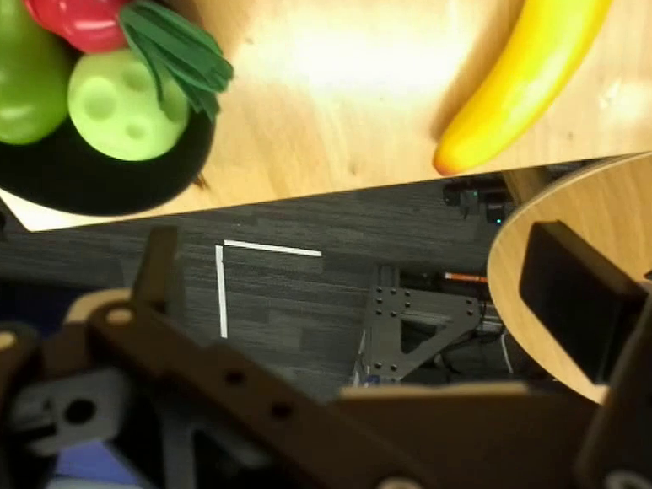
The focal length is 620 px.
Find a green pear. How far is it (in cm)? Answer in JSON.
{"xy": [12, 62], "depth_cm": 31.1}
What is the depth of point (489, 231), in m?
1.563
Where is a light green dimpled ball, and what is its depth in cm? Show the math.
Position in the image: (132, 131)
Edges: (73, 71), (175, 143)
Size in pixels = sqrt((175 - 73)^2 + (143 - 71)^2) = 125 px
True size: about 6.1 cm
Distance from the camera = focal length * true size / size in pixels = 620 * 6.1 / 125 = 30.3 cm
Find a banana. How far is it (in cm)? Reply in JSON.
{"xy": [518, 89], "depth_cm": 30.3}
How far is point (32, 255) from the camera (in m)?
1.968
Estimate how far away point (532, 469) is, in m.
0.080
